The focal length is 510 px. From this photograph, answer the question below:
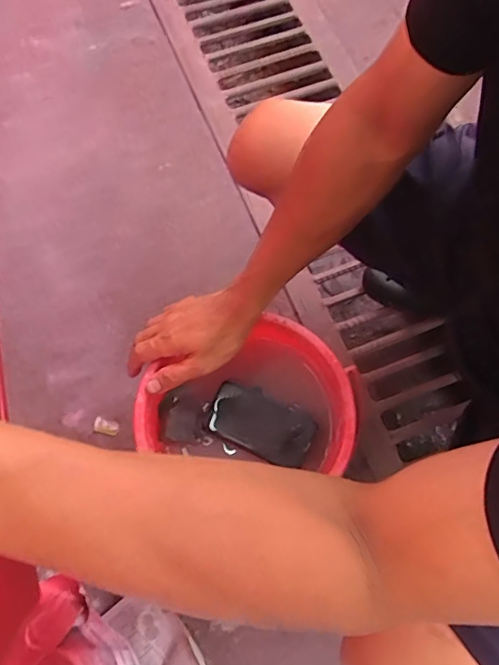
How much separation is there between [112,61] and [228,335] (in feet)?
2.55

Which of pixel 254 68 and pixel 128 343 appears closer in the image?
pixel 128 343

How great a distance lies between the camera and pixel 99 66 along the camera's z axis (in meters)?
1.04

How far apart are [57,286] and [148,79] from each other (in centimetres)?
47.0

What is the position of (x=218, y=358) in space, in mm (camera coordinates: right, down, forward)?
(-35, 29, 569)

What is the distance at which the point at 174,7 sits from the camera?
3.590ft

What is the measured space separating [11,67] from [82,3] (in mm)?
208

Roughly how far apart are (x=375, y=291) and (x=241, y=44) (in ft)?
2.02

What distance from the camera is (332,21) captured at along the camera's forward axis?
3.526 ft

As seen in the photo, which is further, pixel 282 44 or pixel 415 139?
pixel 282 44

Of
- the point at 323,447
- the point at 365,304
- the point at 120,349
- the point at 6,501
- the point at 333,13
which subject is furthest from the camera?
the point at 333,13

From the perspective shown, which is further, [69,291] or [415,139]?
[69,291]

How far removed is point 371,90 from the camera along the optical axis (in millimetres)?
397

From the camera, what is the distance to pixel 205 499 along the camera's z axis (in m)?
0.24

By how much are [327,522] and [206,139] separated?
86.5 centimetres

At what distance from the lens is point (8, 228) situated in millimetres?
910

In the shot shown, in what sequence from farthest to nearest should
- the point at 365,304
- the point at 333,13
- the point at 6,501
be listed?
the point at 333,13
the point at 365,304
the point at 6,501

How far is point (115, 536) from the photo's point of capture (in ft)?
0.72

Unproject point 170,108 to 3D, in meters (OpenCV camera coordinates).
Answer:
(-0.153, -0.436, 1.003)

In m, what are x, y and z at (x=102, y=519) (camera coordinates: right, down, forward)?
(-0.062, 0.080, 0.219)

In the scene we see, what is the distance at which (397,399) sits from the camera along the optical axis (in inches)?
32.13

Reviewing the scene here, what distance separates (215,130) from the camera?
980 millimetres

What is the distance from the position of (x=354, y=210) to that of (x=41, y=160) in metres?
0.72
